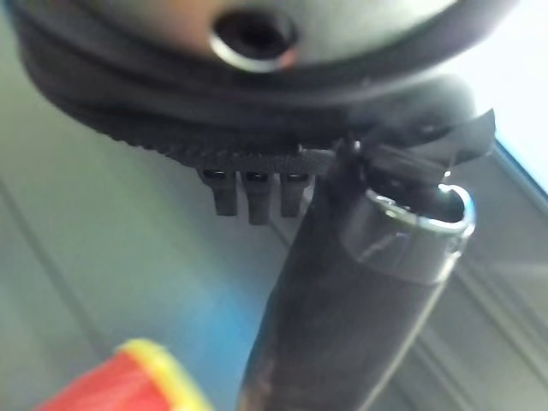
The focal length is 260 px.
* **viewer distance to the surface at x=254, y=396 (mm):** 82
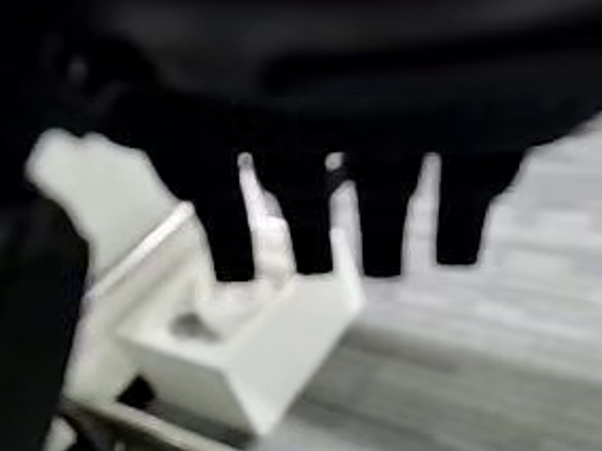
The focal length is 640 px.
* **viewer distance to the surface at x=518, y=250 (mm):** 849
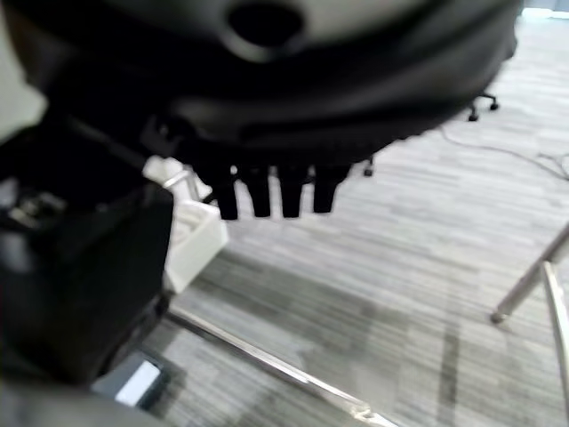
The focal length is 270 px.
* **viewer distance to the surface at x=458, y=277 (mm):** 741
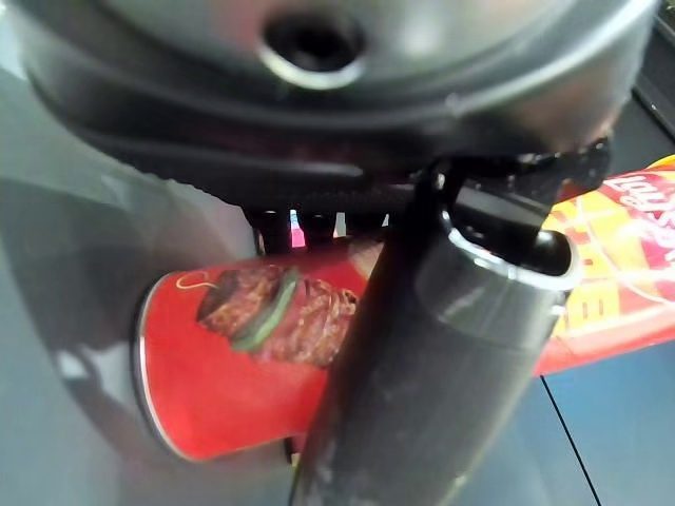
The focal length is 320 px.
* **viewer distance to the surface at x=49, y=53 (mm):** 40
